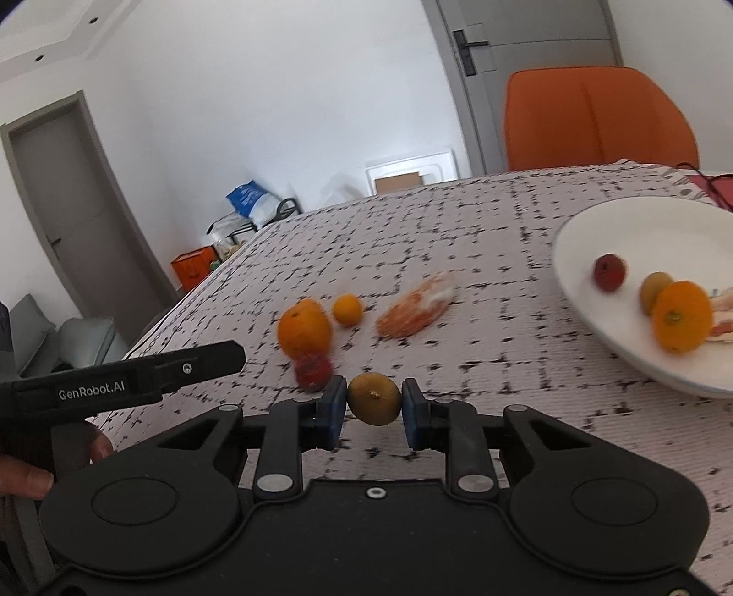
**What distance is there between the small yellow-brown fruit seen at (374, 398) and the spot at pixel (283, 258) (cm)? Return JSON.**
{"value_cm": 33.7}

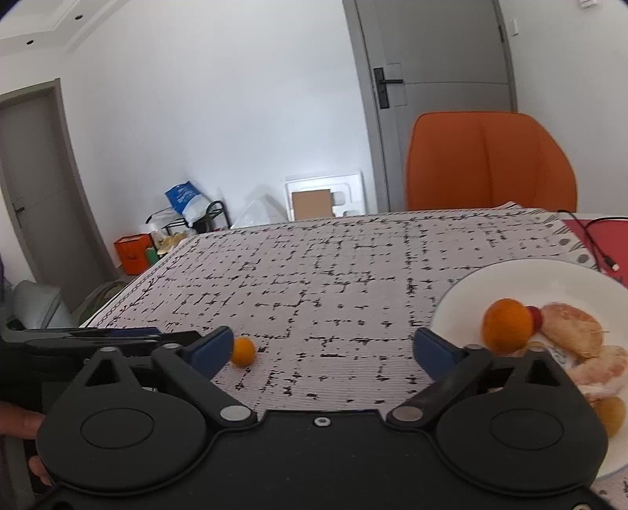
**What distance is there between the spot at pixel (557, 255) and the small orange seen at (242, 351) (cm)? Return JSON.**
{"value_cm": 36.1}

